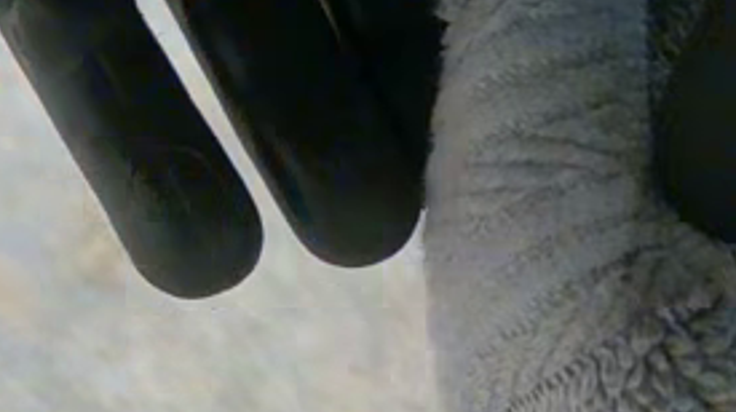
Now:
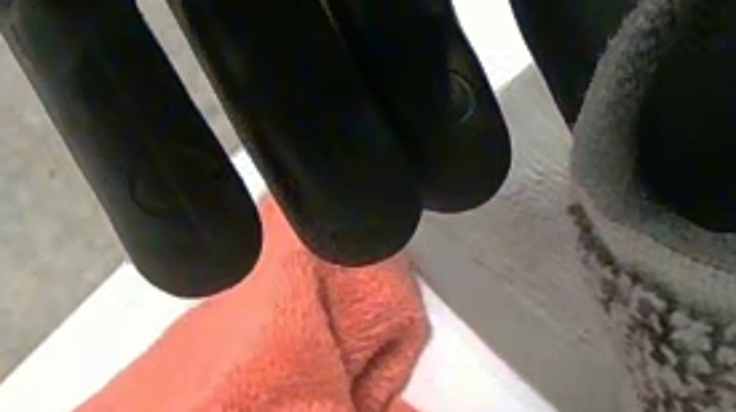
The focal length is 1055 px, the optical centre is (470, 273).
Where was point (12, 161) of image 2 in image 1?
out of view
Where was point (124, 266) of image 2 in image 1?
out of view
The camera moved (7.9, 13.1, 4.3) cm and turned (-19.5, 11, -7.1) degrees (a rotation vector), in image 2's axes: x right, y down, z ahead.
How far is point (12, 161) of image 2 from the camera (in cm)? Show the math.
In image 1: out of view, so can't triangulate
Estimated depth: about 58.9 cm
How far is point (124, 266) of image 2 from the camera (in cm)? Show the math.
In image 1: out of view, so can't triangulate
Estimated depth: about 62.7 cm
